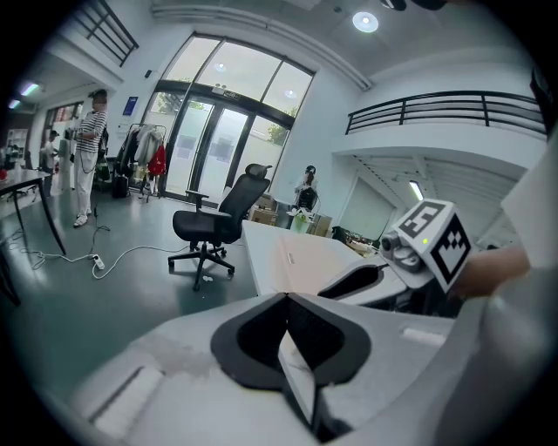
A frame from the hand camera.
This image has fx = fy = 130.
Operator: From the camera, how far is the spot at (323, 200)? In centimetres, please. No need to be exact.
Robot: 340
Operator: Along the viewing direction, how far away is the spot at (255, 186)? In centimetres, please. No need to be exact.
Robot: 117
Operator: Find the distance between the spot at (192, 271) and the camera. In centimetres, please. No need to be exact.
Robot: 106
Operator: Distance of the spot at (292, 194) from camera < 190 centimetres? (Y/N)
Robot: N
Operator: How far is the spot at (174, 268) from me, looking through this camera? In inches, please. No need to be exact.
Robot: 39
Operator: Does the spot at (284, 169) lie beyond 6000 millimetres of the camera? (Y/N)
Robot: N
